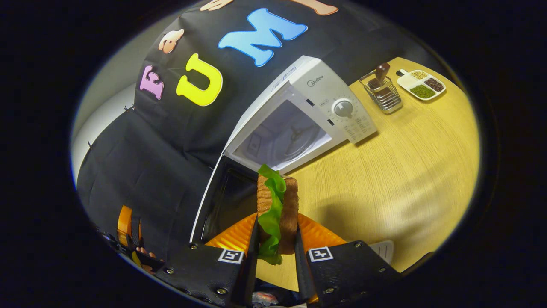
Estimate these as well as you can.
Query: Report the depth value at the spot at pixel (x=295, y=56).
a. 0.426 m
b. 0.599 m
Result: a. 0.426 m
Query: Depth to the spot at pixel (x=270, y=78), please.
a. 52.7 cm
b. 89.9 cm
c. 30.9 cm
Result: a. 52.7 cm
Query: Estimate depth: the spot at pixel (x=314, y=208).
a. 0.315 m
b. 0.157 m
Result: a. 0.315 m
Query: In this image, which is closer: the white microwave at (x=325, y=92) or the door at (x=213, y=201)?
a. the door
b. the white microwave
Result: b. the white microwave
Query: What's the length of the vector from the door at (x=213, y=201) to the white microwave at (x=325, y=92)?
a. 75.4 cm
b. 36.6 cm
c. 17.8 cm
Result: b. 36.6 cm
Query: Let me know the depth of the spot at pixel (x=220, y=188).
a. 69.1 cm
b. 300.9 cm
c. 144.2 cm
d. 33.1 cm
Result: d. 33.1 cm
